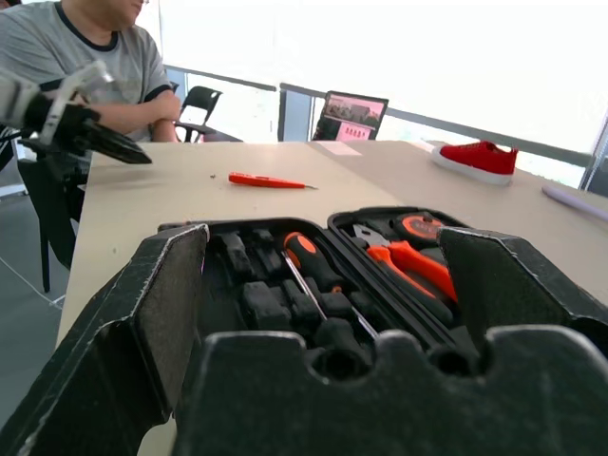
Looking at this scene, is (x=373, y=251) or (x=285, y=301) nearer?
(x=285, y=301)

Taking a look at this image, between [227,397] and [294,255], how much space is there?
0.831 ft

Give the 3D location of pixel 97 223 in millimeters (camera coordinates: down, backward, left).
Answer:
(-3, -375, 201)

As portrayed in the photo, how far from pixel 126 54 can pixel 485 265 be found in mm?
1224

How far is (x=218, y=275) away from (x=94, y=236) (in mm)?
150

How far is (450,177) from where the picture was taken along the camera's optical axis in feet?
2.19

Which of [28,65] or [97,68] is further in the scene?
[28,65]

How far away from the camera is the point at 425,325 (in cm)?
22.4

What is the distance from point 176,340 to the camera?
0.07 metres

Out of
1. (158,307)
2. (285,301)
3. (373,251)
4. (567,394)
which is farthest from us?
(373,251)

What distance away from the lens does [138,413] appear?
6.3 centimetres

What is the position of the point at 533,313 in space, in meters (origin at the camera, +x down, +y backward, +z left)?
(0.015, -0.065, -0.041)

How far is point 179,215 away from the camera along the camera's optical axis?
16.04 inches

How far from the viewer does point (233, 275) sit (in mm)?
280

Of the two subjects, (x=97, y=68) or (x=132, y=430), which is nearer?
(x=132, y=430)

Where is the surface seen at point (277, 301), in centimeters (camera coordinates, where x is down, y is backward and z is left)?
(4.7, -23.5, 1.3)

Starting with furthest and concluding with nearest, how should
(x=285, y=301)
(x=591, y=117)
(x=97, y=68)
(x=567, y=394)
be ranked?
(x=591, y=117) → (x=97, y=68) → (x=285, y=301) → (x=567, y=394)

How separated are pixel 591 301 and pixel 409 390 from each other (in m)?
0.04

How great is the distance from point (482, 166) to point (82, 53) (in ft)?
3.28

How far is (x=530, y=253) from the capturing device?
0.07 m

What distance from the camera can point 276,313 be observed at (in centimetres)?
22.3

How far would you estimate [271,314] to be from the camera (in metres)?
0.22

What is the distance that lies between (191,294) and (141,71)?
121.4cm
